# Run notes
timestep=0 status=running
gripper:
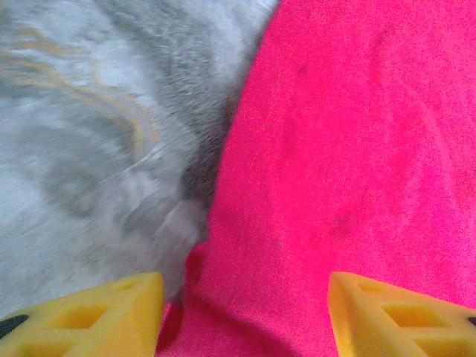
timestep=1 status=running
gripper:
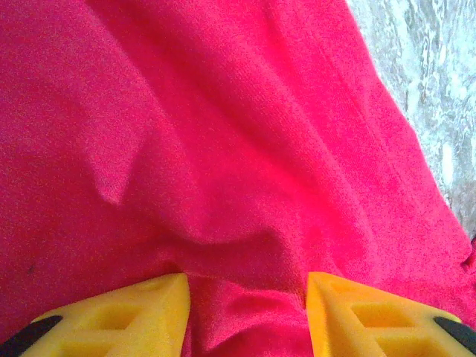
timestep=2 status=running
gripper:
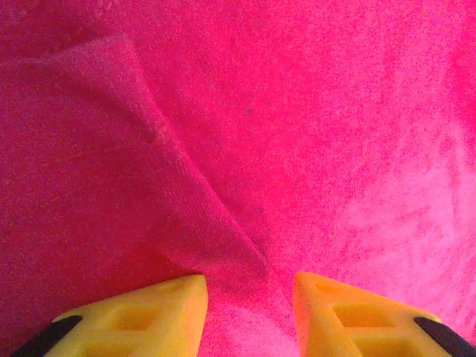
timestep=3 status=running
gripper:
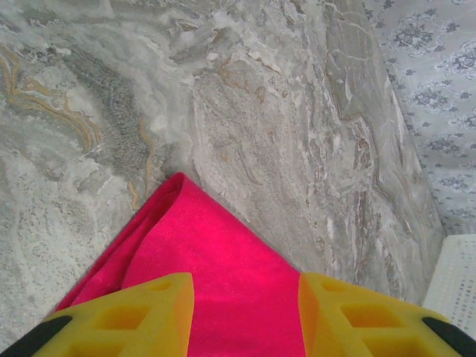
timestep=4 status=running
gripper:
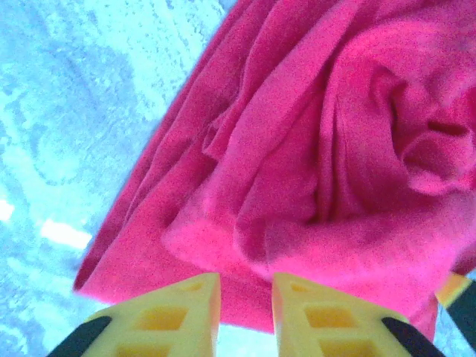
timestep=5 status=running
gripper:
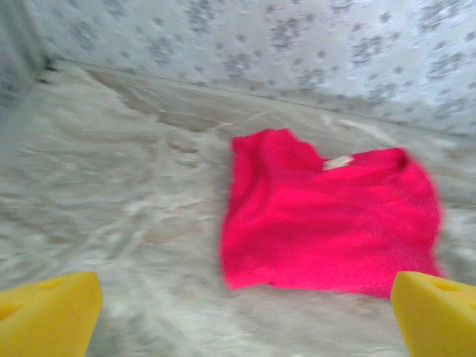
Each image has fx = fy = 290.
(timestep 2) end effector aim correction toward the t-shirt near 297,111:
Right 16 millimetres, up 51 millimetres
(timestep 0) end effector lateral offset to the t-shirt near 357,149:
Right 57 millimetres
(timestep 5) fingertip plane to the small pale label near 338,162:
256 millimetres
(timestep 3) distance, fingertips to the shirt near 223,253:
169 millimetres
